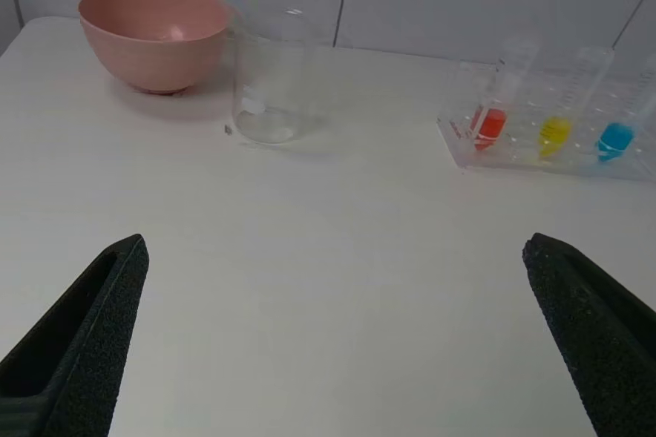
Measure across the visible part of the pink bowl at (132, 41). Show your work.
Actual span ~ 12.5 cm
Opposite edges: (91, 47), (222, 47)
Apparent span = 222 - 91 = 131 px
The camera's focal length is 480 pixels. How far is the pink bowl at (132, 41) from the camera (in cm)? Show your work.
Depth = focal length * actual span / apparent span = 480 * 12.5 / 131 = 45.8 cm
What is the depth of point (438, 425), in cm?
30.0
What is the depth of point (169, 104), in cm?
48.5
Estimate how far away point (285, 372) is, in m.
0.31
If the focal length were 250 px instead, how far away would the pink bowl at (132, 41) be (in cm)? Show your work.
Depth = focal length * actual span / apparent span = 250 * 12.5 / 131 = 23.9 cm
